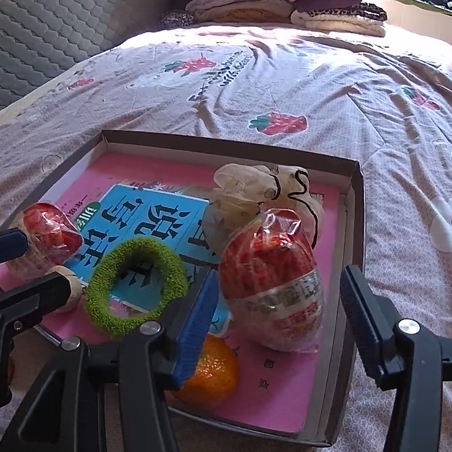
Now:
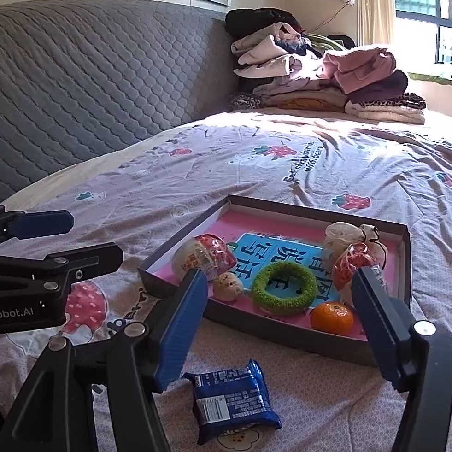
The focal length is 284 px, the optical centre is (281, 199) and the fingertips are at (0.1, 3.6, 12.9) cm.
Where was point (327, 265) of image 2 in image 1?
[216, 238]
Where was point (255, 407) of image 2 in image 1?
out of view
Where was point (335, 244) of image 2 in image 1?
[225, 205]
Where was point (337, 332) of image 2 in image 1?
[199, 405]
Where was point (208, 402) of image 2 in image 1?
out of view
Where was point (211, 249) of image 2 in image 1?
[35, 231]
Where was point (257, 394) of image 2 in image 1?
out of view
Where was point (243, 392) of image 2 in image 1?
out of view
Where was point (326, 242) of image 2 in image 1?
[213, 199]
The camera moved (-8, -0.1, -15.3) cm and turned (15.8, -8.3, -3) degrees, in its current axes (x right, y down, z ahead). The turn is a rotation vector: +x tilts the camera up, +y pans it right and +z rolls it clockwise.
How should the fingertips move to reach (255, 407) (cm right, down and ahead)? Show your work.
Match in image 1: out of view, so can't triangulate
Depth ≈ 17.1 cm
Right of the camera ≈ -2.0 cm
Down from the camera ≈ 15.6 cm
Offset = (right, down, depth) - fingertips = (-2.0, 15.6, 17.1) - (0.1, 3.6, 12.9) = (-2.1, 12.0, 4.2) cm
Is that point where the fingertips would close? no
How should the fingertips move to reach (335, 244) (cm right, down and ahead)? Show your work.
Match in image 1: (225, 205)
Lens distortion: small
Corrected for the turn = (225, 205) rotated by (-15.8, 8.3, 3) degrees = (263, 283)
Shift in x = 263 - 335 = -72 px
Pixels from centre = 263 - 281 = -18 px
Depth = (focal length × move right - pixels from centre × move ahead) / shift = (284 × (-8) - (-18) × (-15.3)) / (-72) = (-2272 - 275.4) / (-72) = -2547.4 / (-72) = 35.4 cm
Right of the camera ≈ 6.9 cm
Down from the camera ≈ 5.7 cm
Offset = (right, down, depth) - fingertips = (6.9, 5.7, 35.4) - (0.1, 3.6, 12.9) = (6.8, 2.1, 22.5) cm
Is that point where the fingertips would close? no
